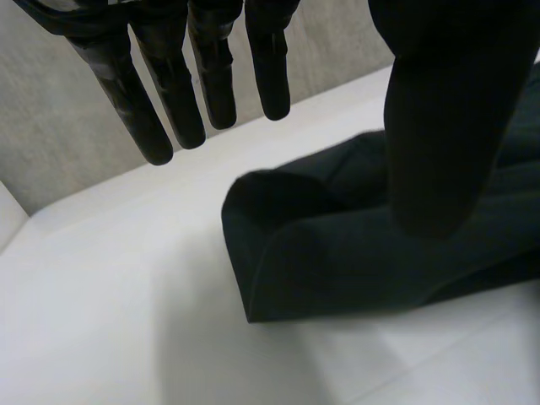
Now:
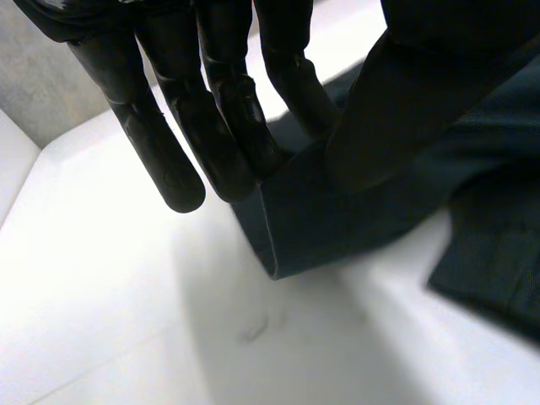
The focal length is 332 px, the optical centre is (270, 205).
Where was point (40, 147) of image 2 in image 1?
[29, 213]
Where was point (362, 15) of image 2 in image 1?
[374, 105]
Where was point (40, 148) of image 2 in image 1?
[28, 215]
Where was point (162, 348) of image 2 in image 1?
out of view
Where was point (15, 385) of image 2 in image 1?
out of view
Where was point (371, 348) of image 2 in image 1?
out of view
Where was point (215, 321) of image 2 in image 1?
out of view
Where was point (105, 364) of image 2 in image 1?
out of view
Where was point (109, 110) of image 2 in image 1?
[109, 180]
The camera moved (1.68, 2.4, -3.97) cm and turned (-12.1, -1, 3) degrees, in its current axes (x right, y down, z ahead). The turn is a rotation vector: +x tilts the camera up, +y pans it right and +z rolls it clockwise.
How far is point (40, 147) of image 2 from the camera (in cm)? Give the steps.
Same point in image 1: (29, 213)
Lens distortion: small
Corrected for the turn = (29, 213) rotated by (12.1, 1, -3) degrees = (34, 155)
Parallax in y = 155 - 147 = 8 px, too small to triangulate
Depth: about 61.2 cm
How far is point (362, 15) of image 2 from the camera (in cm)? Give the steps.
Same point in image 1: (374, 105)
Lens distortion: small
Corrected for the turn = (374, 105) rotated by (12.1, 1, -3) degrees = (383, 15)
Parallax in x = 383 - 362 = 21 px
Pixels from centre = 383 - 270 = 113 px
Depth = (focal length * move right - pixels from centre * move ahead) / parallax = (332 * 1.68 - 113 * (-3.97)) / 21 = (557.76 - (-448.61)) / 21 = 1006.37 / 21 = 47.9 cm
